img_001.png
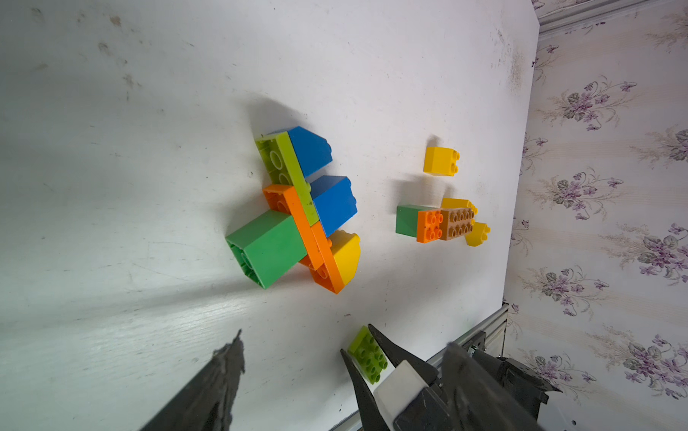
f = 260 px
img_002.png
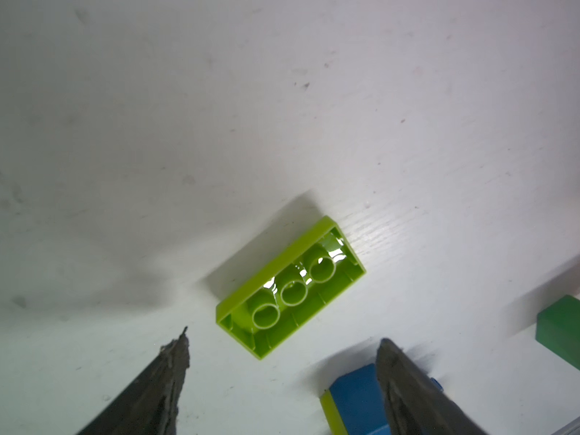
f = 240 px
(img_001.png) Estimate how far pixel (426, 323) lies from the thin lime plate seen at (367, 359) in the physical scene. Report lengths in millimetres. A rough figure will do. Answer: 158
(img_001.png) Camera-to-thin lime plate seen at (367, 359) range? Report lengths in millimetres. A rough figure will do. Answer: 285
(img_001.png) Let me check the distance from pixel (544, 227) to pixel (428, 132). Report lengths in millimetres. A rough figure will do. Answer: 595
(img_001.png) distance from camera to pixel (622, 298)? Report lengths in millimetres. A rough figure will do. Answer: 610
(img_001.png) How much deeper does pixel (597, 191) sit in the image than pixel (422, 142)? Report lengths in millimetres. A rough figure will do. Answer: 307
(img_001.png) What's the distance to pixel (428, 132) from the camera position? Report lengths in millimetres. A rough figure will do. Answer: 342
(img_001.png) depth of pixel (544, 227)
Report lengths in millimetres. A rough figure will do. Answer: 714
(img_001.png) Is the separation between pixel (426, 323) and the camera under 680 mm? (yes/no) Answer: Yes
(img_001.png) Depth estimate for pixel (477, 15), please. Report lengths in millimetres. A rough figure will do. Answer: 404
